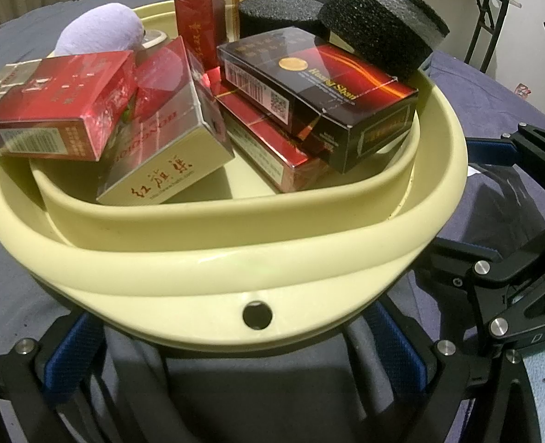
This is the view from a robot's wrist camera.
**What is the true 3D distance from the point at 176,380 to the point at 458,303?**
Estimated: 5.2 inches.

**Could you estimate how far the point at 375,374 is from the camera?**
Maybe 3.7 inches.

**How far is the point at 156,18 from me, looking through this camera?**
The point at 156,18 sits about 7.2 inches away.

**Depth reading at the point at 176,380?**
3.6 inches from the camera.

